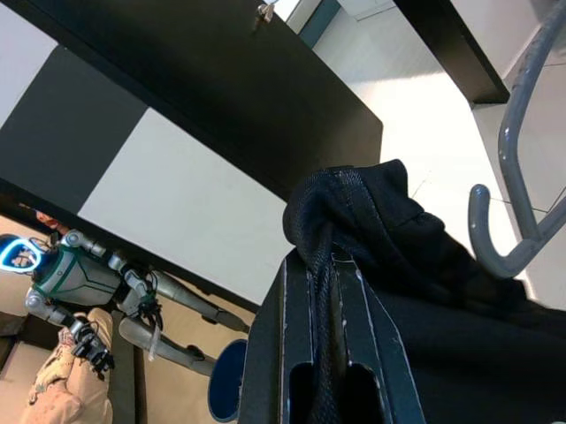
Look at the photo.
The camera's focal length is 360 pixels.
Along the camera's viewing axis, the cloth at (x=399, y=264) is eleven centimetres out.
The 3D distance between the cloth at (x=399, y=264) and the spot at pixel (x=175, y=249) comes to ninety-six centimetres.
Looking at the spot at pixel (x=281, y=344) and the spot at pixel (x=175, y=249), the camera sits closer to the spot at pixel (x=281, y=344).
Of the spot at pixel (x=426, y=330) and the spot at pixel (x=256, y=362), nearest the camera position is the spot at pixel (x=256, y=362).
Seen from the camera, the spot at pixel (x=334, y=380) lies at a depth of seven centimetres.
